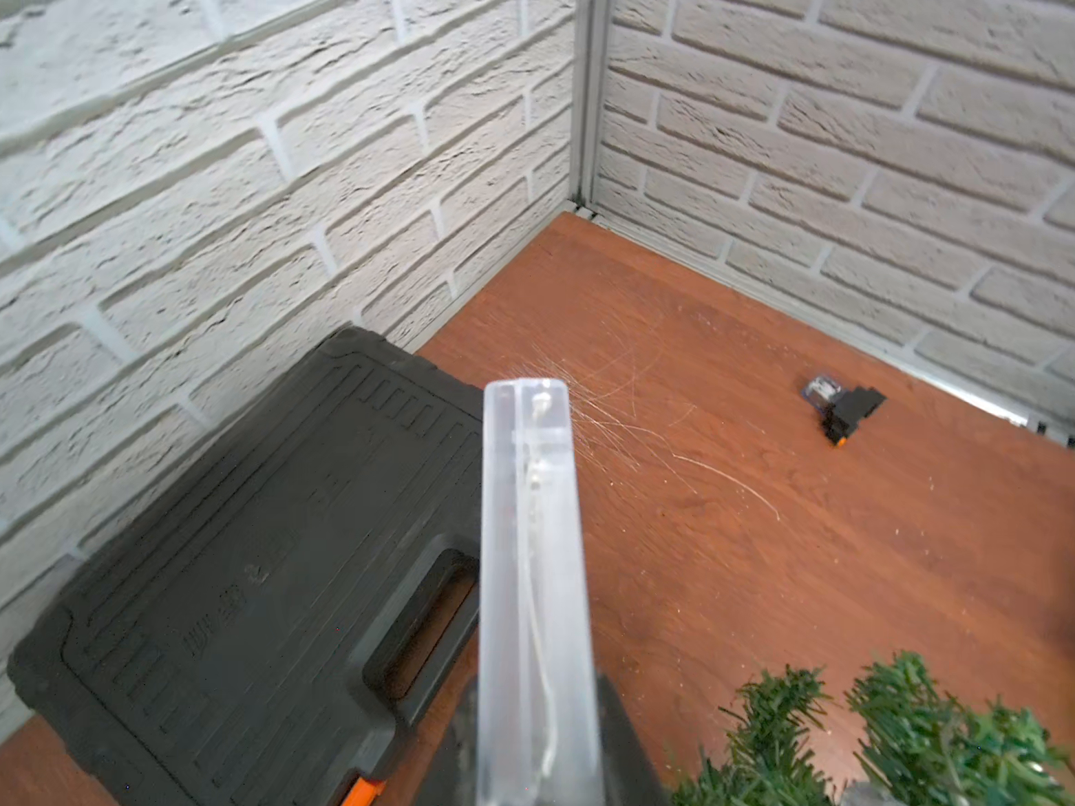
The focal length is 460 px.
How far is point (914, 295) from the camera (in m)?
0.553
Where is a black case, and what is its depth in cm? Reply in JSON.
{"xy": [201, 663], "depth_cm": 32.8}
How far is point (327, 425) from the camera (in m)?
0.429
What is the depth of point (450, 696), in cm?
38.3
